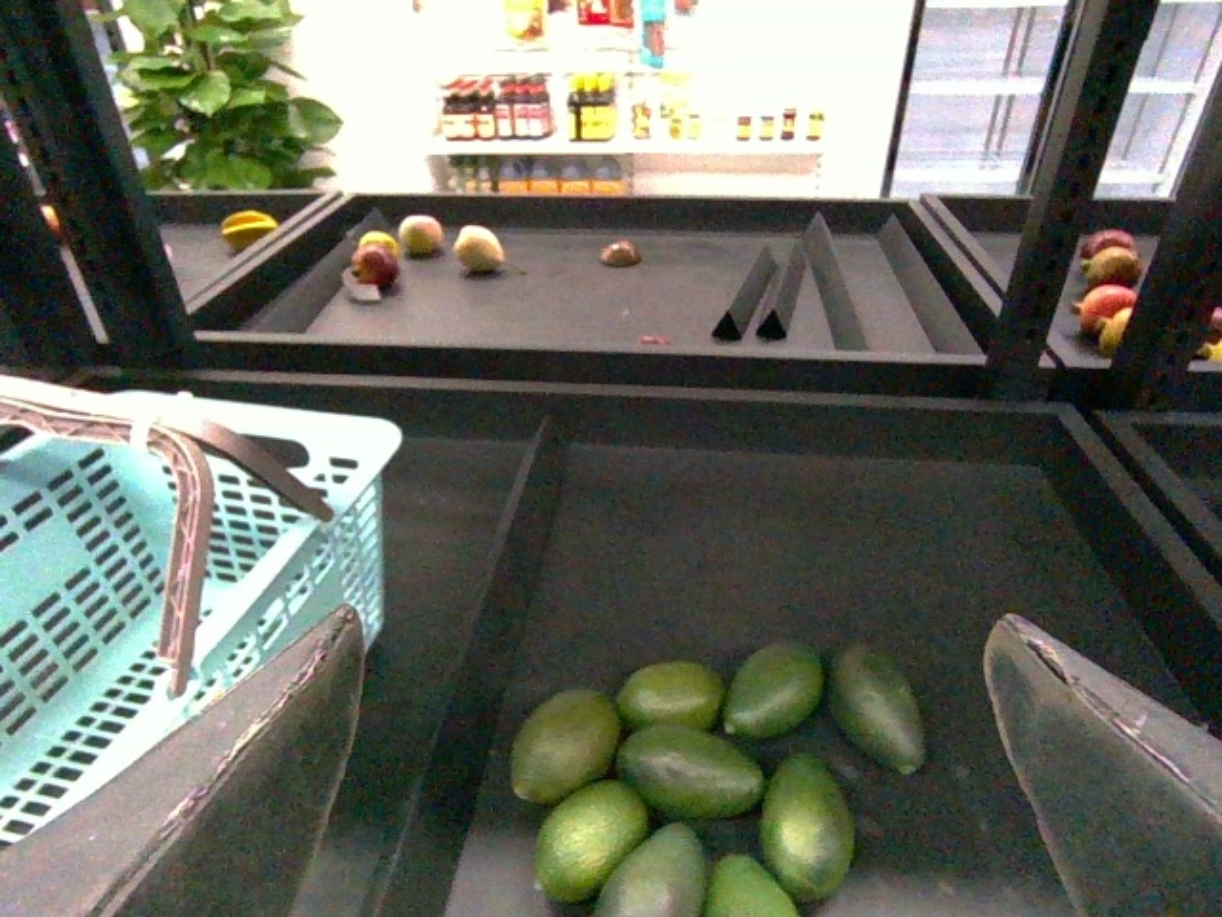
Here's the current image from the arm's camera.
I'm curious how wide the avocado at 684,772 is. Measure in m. That'd be about 0.059m.
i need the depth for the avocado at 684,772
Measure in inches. Roughly 19.8in from the viewpoint.
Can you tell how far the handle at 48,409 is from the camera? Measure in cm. I'd say 40.1cm.
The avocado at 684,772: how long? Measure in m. 0.096m or so.
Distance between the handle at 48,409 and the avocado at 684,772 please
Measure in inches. I'd say 17.0in.
